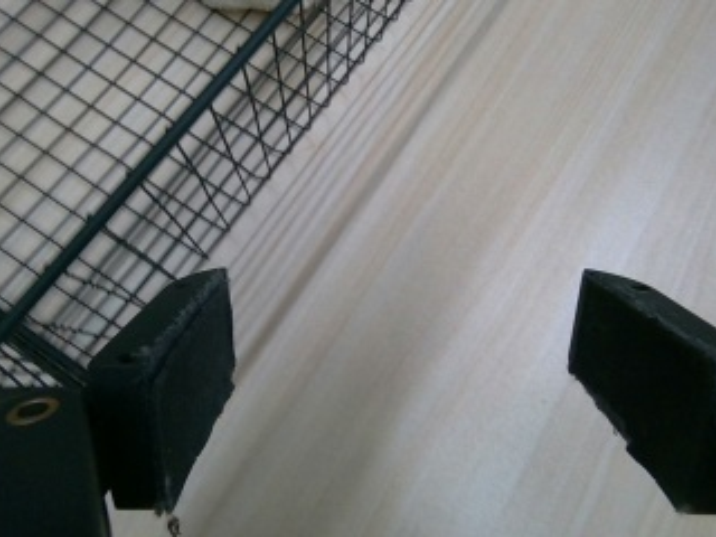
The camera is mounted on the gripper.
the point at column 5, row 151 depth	0.189 m
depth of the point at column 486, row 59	0.214 m
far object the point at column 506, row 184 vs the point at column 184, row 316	The point at column 506, row 184
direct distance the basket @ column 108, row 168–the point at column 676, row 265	0.231 m
